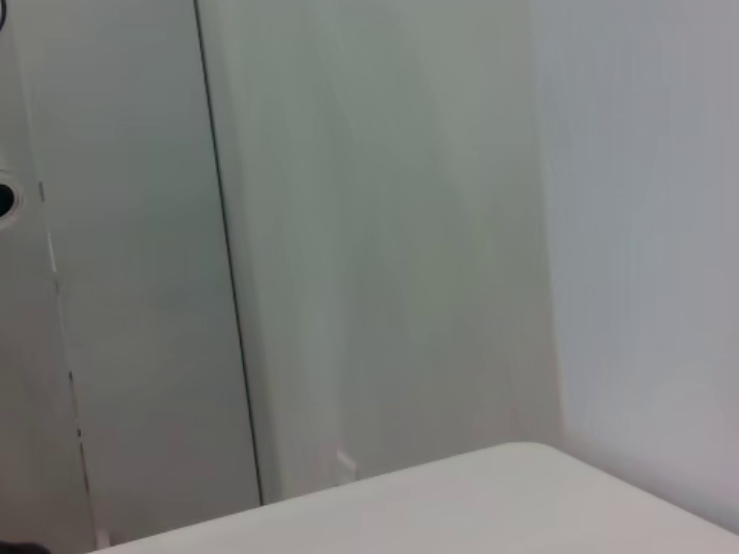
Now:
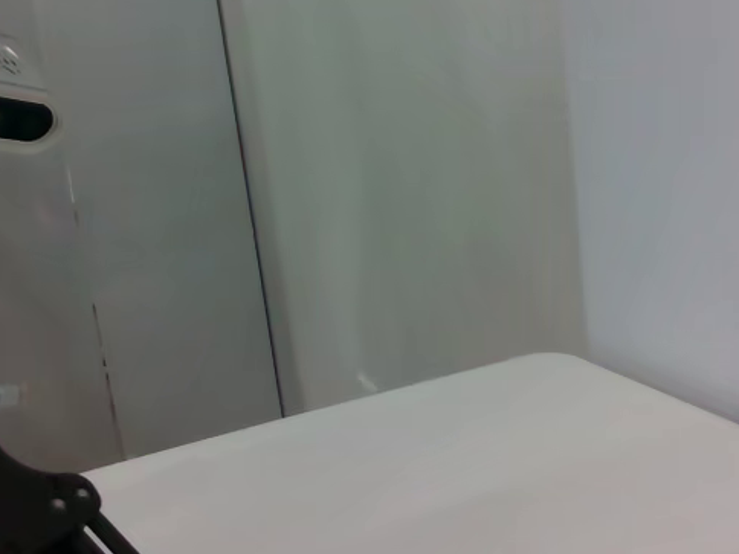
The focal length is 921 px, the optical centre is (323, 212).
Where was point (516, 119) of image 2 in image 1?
[495, 203]
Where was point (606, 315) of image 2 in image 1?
[580, 405]
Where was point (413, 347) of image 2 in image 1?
[391, 426]
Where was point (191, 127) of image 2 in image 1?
[176, 198]
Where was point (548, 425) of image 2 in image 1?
[520, 519]
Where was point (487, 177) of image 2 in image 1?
[466, 259]
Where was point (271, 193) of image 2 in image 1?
[253, 265]
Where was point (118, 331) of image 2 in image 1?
[94, 403]
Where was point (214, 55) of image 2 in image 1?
[201, 128]
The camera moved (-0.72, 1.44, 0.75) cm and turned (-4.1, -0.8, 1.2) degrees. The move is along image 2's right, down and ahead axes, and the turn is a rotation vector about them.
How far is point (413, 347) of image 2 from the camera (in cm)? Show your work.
Match in image 1: (391, 426)
Lens distortion: small
Without the rotation = (391, 426) rotated by (4.1, 0.8, -1.2) degrees = (407, 356)
Disparity in y = 356 - 347 = 9 px, too small to triangulate
Estimated depth ≈ 134.5 cm
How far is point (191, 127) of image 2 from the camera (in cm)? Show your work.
Match in image 1: (176, 198)
Lens distortion: small
Without the rotation = (176, 198) rotated by (4.1, 0.8, -1.2) degrees = (188, 135)
Disparity in y = 135 - 127 = 8 px, too small to triangulate
Estimated depth ≈ 178.4 cm
